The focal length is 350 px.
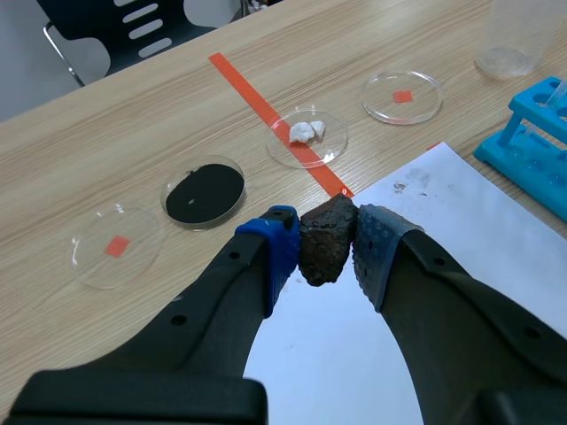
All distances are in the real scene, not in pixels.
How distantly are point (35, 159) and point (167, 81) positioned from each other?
19.4cm

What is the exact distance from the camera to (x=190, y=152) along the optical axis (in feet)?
1.314

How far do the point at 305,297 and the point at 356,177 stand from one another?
5.40 inches

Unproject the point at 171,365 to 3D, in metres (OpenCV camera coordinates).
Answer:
(-0.022, 0.028, 0.066)

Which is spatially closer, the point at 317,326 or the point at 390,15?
the point at 317,326

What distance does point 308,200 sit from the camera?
34.5 cm

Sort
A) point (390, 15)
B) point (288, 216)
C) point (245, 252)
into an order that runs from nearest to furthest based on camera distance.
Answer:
point (245, 252) < point (288, 216) < point (390, 15)

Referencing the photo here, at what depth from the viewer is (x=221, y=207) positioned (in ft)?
1.141

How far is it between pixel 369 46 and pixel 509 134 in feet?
0.775

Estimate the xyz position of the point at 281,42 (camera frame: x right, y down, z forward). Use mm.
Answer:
(-8, -255, 500)

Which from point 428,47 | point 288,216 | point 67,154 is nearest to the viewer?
point 288,216

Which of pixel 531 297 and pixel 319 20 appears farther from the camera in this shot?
pixel 319 20

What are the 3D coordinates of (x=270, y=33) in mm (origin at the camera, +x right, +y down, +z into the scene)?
(-24, -278, 518)

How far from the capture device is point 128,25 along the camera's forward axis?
99.5 centimetres

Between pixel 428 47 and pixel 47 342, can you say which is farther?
pixel 428 47

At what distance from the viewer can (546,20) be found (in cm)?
35.5

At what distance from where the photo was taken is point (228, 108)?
436mm

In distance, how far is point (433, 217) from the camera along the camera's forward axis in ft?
1.045

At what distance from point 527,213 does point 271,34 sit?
1.365ft

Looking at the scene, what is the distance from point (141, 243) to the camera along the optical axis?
0.339 m

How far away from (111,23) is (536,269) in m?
1.125

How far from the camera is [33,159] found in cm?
42.4

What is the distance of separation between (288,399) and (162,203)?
0.746 ft
